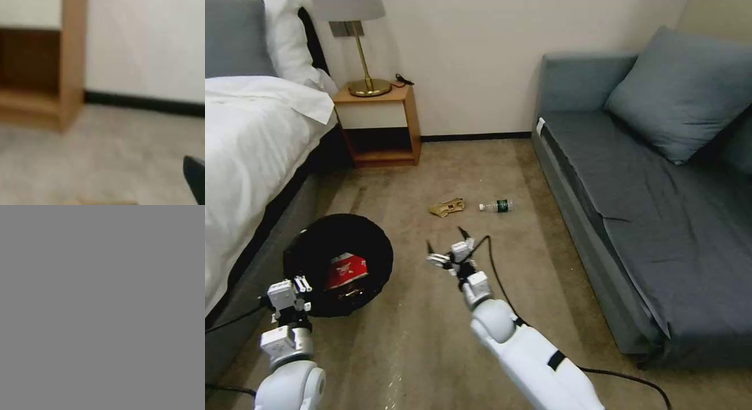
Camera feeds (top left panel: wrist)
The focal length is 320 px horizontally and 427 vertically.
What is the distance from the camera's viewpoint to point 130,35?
1.337 m

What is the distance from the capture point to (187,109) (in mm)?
1349

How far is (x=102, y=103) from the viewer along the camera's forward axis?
1401mm

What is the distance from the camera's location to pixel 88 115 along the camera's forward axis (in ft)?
4.204

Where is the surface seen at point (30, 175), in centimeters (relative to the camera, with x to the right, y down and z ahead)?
(-19.7, 15.1, 85.4)

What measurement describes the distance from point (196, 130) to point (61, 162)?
1.769ft

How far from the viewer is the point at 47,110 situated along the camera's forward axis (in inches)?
43.76

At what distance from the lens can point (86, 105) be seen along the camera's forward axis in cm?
138.5

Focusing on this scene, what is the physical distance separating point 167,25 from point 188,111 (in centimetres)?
26.3

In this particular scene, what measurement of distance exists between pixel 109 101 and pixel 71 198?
648 mm

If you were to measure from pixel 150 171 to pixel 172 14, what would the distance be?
0.540 meters

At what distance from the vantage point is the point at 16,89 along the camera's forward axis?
127.0 centimetres

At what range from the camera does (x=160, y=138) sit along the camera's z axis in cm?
115.0

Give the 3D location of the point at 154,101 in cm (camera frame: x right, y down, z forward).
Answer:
(20.1, -0.1, 136.4)

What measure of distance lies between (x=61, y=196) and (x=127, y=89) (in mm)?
658

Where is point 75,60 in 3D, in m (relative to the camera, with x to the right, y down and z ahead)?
(-0.106, -0.117, 1.218)

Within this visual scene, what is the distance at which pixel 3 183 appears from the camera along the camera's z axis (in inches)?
31.75

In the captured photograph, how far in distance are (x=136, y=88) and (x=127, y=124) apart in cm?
17.9
